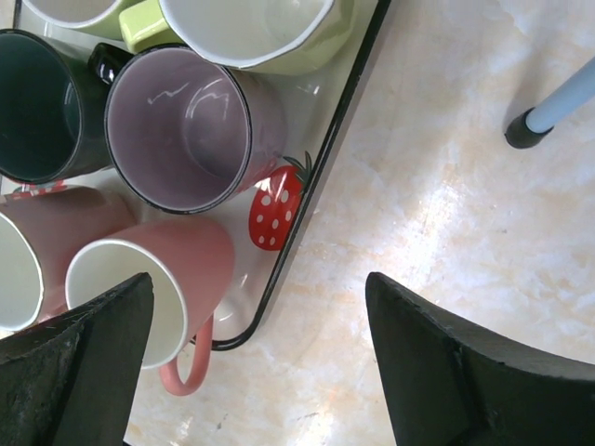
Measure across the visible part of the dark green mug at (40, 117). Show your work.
Actual size ≈ 8.8 cm
Edges: (5, 29), (65, 178)
Apparent size = √((65 - 5)² + (178 - 29)²) = 161 px
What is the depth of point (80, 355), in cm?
8.9
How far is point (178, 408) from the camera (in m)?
0.381
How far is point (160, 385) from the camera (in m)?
0.381
